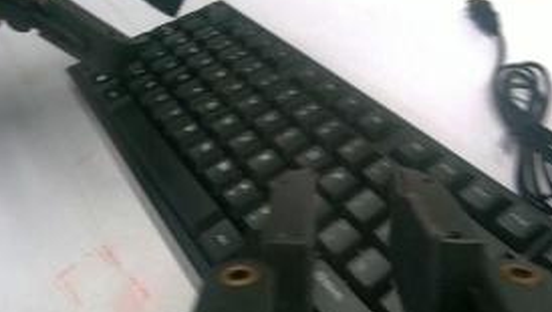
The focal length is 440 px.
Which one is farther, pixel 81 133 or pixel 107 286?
pixel 81 133

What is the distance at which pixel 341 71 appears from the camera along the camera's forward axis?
29.6 cm

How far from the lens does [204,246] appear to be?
18.8 centimetres

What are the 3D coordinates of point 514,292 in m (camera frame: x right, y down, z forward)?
(0.036, 0.020, 0.061)

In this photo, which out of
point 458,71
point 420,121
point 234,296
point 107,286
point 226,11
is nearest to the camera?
point 234,296

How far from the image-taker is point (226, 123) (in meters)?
0.240

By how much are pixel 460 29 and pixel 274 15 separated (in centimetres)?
14.5

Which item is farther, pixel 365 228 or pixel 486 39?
pixel 486 39

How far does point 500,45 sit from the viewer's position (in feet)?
0.950

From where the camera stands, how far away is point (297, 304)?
0.246ft

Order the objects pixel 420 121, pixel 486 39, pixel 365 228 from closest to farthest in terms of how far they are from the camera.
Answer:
pixel 365 228, pixel 420 121, pixel 486 39

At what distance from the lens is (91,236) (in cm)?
22.4

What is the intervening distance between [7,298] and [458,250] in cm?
20.8

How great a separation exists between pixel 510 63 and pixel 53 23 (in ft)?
0.863

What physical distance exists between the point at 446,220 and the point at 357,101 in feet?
0.537

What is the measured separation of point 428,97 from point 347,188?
0.354 ft

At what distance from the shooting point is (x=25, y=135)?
29.2cm

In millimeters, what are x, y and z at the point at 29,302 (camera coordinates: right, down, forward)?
(-110, 66, 201)

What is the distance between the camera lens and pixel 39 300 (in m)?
0.201

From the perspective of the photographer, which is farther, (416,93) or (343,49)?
(343,49)

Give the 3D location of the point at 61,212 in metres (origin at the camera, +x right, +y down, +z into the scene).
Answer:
(-0.112, 0.030, 0.239)

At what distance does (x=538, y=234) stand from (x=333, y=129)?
4.13 inches

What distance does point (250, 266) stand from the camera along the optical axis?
0.073m
